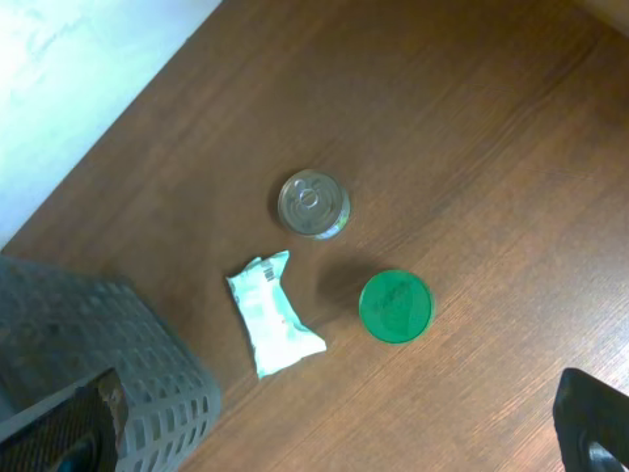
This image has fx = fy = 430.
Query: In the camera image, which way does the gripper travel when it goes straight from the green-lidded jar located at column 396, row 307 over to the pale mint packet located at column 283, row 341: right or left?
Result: Left.
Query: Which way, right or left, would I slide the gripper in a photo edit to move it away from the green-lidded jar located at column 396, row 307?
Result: Left.
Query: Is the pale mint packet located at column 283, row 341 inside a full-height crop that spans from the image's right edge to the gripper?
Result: No.
